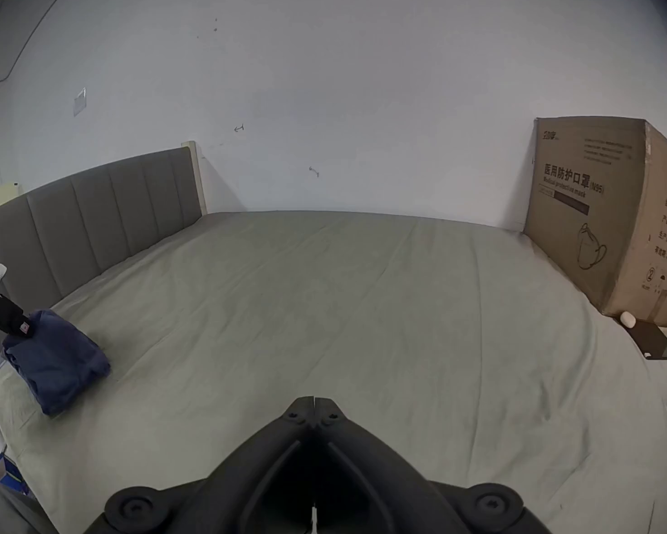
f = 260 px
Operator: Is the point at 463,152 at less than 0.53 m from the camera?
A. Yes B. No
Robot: B.
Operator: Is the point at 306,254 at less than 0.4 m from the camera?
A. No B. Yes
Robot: A.
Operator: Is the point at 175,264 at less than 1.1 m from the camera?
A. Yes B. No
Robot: A.
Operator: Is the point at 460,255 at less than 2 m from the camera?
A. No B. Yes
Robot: B.
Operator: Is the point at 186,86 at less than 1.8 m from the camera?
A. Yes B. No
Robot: A.
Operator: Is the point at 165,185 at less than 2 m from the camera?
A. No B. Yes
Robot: B.
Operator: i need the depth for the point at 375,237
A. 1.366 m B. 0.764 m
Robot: B.
